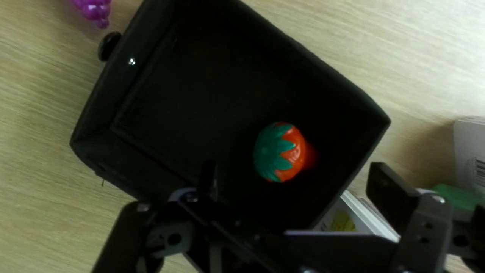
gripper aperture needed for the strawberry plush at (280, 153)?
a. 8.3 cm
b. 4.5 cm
b

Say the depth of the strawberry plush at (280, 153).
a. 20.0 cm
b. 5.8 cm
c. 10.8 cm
a

